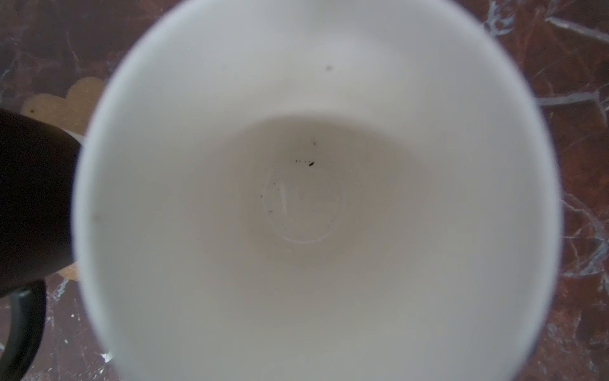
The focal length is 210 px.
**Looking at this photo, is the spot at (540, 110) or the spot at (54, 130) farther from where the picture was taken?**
spot at (540, 110)

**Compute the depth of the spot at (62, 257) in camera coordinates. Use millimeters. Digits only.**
100

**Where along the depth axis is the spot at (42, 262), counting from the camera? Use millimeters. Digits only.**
91

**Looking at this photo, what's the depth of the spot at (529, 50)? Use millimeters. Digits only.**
147

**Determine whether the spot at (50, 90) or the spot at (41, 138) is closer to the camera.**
spot at (41, 138)

